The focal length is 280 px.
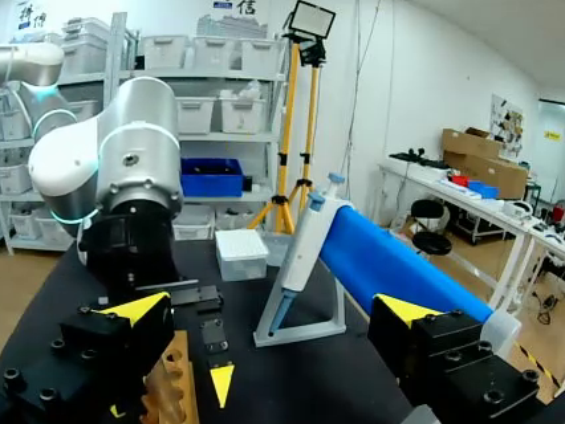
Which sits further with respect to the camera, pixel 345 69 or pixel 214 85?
pixel 345 69

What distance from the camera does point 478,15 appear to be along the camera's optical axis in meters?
1.976

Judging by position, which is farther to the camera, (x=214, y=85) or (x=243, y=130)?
(x=214, y=85)

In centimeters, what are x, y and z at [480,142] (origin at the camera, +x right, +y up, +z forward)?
(239.8, 80.3, 267.7)

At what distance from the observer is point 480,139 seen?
8.739 feet

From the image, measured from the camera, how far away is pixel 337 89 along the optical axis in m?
2.388

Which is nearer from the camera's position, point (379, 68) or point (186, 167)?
point (186, 167)

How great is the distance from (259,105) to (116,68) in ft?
3.256

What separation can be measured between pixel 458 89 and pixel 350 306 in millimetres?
3487

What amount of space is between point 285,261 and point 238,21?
232.6 centimetres

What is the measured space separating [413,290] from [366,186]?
2794 millimetres

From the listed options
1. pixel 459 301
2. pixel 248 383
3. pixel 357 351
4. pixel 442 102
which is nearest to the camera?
pixel 459 301

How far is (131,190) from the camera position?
9.05 inches

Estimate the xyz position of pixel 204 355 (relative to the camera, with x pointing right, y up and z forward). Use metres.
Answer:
(-0.122, -0.232, 0.395)

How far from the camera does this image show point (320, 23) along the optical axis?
1.436m

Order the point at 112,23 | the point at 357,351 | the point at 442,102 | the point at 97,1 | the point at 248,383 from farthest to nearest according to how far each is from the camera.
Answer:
1. the point at 442,102
2. the point at 97,1
3. the point at 112,23
4. the point at 357,351
5. the point at 248,383

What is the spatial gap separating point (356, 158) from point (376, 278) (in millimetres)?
2628

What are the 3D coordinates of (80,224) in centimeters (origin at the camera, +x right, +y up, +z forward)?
(-26.8, -2.0, 30.1)

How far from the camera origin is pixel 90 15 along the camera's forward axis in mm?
1520

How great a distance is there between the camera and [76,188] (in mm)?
264

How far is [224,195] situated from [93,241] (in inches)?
66.58

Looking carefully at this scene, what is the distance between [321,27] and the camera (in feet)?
4.799

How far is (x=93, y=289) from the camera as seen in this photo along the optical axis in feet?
1.598
